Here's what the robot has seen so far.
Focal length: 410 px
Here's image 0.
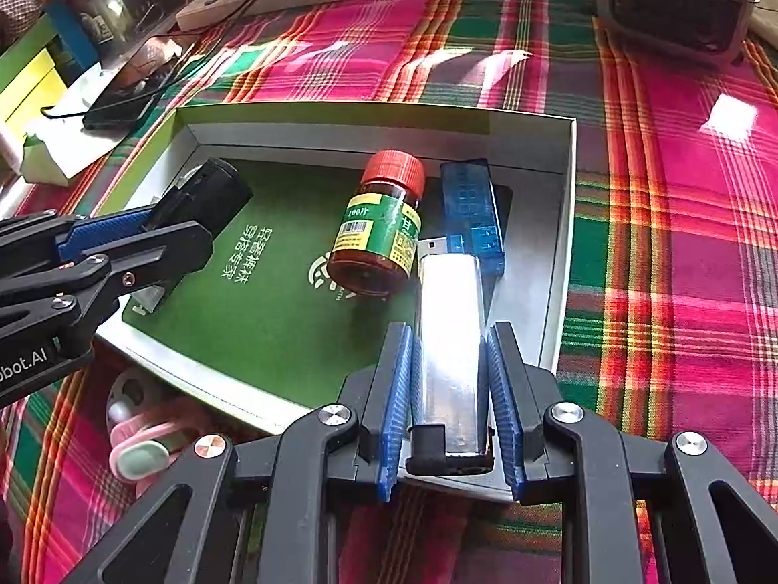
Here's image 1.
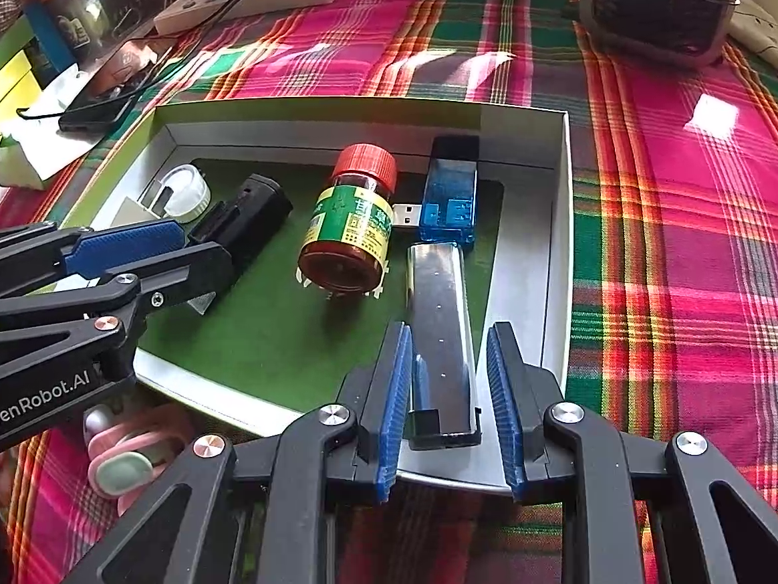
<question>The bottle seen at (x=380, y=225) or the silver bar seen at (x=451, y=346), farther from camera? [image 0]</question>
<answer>The bottle</answer>
